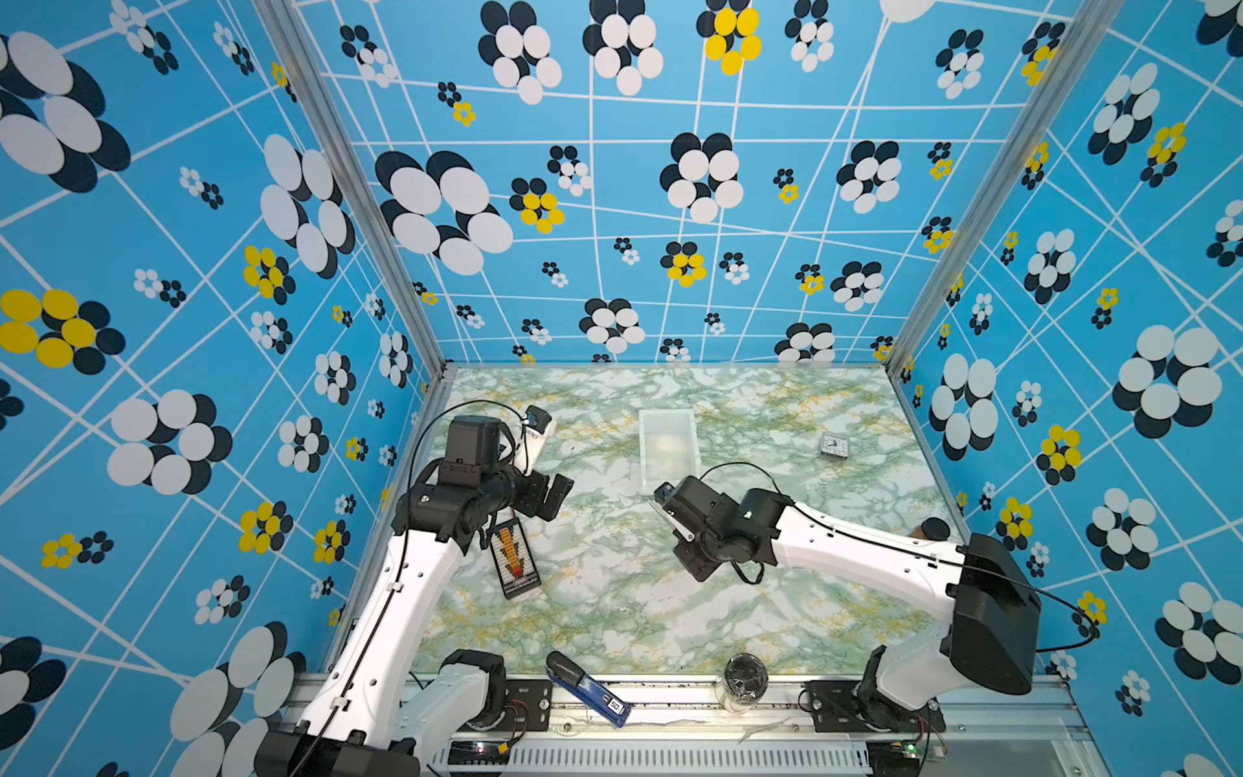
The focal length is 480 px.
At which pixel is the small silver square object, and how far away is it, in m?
(834, 445), 1.042 m
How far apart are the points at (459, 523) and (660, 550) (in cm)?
50.1
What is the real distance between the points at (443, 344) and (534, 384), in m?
0.267
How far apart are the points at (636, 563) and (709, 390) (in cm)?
46.9
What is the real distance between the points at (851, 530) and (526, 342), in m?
0.924
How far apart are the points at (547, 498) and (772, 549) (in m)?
0.316
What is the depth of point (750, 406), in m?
1.145
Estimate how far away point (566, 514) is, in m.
0.967
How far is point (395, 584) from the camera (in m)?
0.452
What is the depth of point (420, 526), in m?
0.491
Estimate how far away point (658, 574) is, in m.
0.890
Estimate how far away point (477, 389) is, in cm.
117.9
